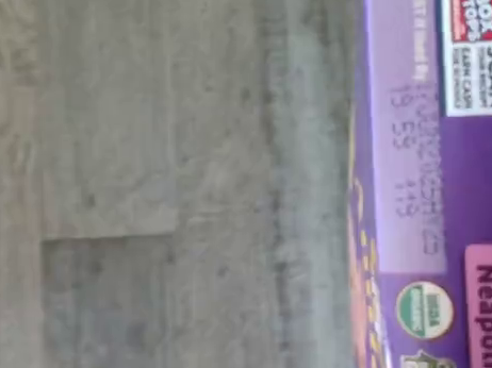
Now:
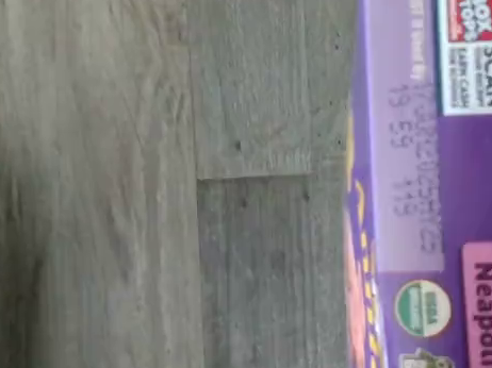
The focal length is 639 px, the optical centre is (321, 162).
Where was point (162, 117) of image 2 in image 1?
[5, 168]
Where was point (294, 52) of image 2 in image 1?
[159, 94]
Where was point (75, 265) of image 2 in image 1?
out of view
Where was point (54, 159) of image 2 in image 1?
out of view
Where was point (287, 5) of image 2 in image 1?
[151, 42]
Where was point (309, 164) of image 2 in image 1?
[175, 221]
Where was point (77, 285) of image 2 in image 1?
out of view
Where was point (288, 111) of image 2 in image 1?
[151, 160]
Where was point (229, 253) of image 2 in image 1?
[78, 326]
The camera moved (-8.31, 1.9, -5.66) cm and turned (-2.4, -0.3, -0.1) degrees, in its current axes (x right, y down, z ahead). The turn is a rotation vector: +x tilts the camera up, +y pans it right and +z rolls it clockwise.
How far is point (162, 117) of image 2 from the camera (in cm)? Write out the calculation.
Match in image 1: (5, 168)
Lens distortion: small
Corrected for the turn = (5, 168) rotated by (2.4, 0.3, 0.1) degrees = (9, 141)
Shift in x = 9 - 162 = -153 px
Pixels from centre = 9 - 321 = -312 px
Depth = (focal length × move right - pixels from centre × move ahead) / shift = (639 × (-8.31) - (-312) × (-5.66)) / (-153) = (-5310.09 - 1765.92) / (-153) = -7076.01 / (-153) = 46.2 cm
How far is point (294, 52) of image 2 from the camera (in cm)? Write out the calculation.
Match in image 1: (159, 94)
Lens distortion: small
Corrected for the turn = (159, 94) rotated by (2.4, 0.3, 0.1) degrees = (162, 67)
Shift in x = 162 - 294 = -132 px
Pixels from centre = 162 - 321 = -159 px
Depth = (focal length × move right - pixels from centre × move ahead) / shift = (639 × (-8.31) - (-159) × (-5.66)) / (-132) = (-5310.09 - 899.94) / (-132) = -6210.03 / (-132) = 47.0 cm
